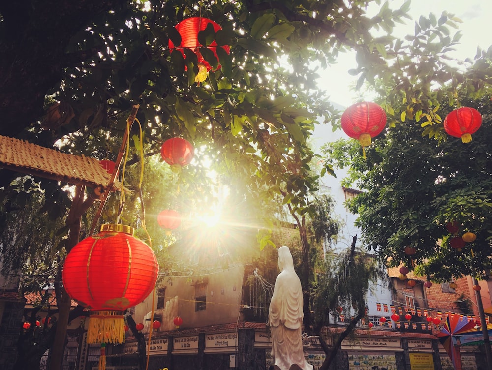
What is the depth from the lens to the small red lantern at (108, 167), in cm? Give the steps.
Opposite edges: (99, 163), (115, 163)
Actual span across the line of sight ≈ 21.4 cm
Apparent span = 115 − 99 = 16 px
Focal length ≈ 360 px
Distance = focal length × actual span ÷ apparent span = 360 × 21.4 ÷ 16 = 481.5 cm
